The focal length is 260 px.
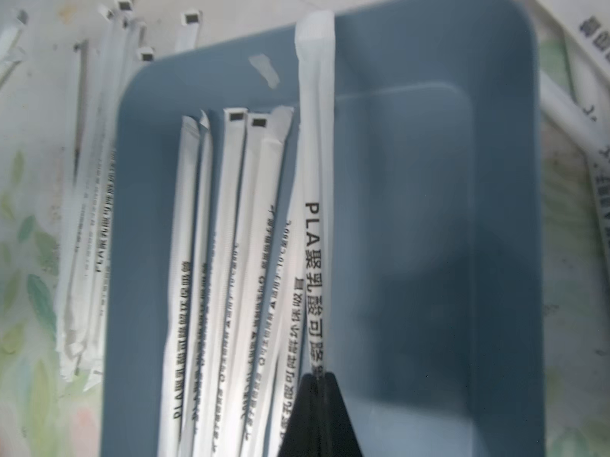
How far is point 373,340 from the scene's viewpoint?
132 mm

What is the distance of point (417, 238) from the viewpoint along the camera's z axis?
129mm

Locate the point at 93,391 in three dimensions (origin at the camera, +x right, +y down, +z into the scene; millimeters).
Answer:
(-160, 115, 196)

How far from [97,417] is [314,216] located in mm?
231

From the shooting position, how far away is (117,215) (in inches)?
5.61

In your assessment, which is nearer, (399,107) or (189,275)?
(399,107)

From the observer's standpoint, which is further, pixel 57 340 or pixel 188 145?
pixel 57 340

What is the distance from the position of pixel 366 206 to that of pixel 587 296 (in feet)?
0.333

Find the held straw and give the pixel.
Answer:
(315, 158)

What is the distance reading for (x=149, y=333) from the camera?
0.154m

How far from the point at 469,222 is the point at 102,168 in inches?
10.08

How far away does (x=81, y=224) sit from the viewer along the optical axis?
20.8 cm

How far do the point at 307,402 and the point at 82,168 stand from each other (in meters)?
0.247

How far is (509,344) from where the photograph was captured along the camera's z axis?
0.311 feet

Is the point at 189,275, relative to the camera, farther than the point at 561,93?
Yes

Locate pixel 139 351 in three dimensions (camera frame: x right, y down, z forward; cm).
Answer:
(-9.5, 6.6, 14.8)

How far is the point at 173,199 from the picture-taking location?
17.0cm

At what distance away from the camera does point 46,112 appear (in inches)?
9.42
